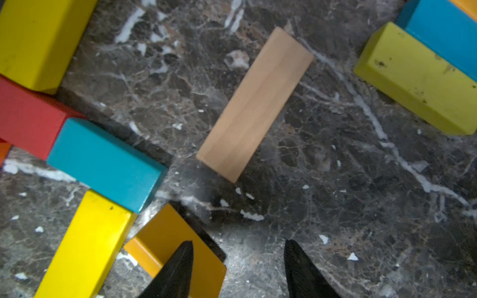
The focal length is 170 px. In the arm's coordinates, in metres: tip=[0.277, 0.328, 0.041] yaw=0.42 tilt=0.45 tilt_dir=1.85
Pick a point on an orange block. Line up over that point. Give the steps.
Orange block: pixel (153, 245)
Where the gripper would land: (234, 226)
Offset right in the image: about -0.045 m
Offset up in the image: about 0.004 m
Image right, in the arm's axes = (cos(yaw), sin(yaw)) = (cos(0.42), sin(0.42)) = (0.913, 0.408)
Image up, in the arm's axes = (-sin(yaw), cos(yaw)) = (-0.408, 0.913)
Move = offset right * image right + offset up * image up = -0.045 * (0.913, 0.408) + 0.004 * (-0.408, 0.913) = (-0.043, -0.015) m
New position = tip + move = (0.277, 0.328) + (-0.043, -0.015) = (0.234, 0.313) m
Length of the move = sqrt((-0.043)^2 + (-0.015)^2) = 0.046 m
Lined up before moving (within 0.02 m)? 0.046 >= 0.02, so no
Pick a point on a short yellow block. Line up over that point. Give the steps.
Short yellow block: pixel (42, 27)
Where the gripper would land: (234, 226)
Offset right in the image: about -0.108 m
Offset up in the image: about 0.114 m
Image right, in the arm's axes = (cos(yaw), sin(yaw)) = (cos(0.42), sin(0.42)) = (0.913, 0.408)
Image up, in the arm's axes = (-sin(yaw), cos(yaw)) = (-0.408, 0.913)
Move = offset right * image right + offset up * image up = -0.108 * (0.913, 0.408) + 0.114 * (-0.408, 0.913) = (-0.145, 0.060) m
New position = tip + move = (0.277, 0.328) + (-0.145, 0.060) = (0.132, 0.388) m
Length of the move = sqrt((-0.145)^2 + 0.060^2) = 0.157 m
Lined up before moving (within 0.02 m)? 0.157 >= 0.02, so no
